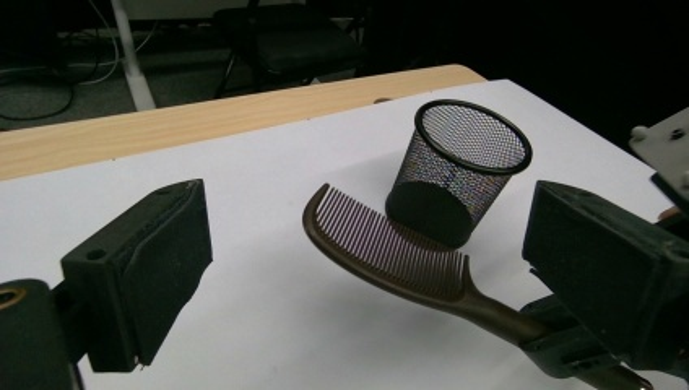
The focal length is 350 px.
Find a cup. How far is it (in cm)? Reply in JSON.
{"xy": [470, 150], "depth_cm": 31.1}
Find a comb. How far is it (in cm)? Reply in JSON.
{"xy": [390, 255], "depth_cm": 21.0}
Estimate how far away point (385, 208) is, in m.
0.33
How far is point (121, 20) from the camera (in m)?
1.29
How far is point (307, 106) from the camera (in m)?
0.47
